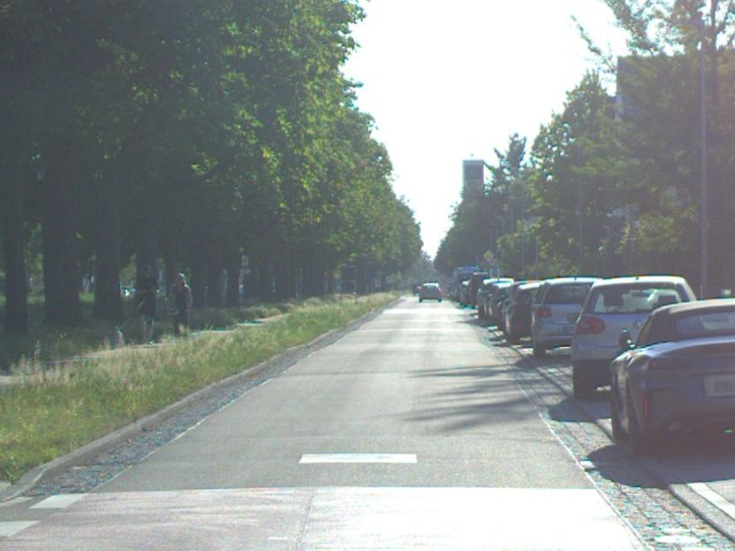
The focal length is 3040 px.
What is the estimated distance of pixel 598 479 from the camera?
2399 cm

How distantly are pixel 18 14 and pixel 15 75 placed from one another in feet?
14.3

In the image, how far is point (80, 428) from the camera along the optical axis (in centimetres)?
3022

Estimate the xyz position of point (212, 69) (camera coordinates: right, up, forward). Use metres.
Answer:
(-2.74, 3.63, 54.13)

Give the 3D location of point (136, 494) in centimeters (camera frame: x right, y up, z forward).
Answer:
(-173, -163, 2277)

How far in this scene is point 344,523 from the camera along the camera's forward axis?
1929 cm

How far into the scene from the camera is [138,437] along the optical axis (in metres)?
29.5

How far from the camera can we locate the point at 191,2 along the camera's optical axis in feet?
186

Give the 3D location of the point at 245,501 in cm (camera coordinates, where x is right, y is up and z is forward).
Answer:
(-86, -159, 2143)

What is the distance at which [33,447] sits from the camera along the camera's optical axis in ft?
88.8

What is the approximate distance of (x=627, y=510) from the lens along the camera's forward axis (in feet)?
67.3

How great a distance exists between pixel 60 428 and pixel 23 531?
11.5 m

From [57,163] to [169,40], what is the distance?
1156 cm

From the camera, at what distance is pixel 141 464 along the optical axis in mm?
26577

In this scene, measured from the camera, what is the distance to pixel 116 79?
206 feet

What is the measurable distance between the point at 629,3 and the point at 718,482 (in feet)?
175
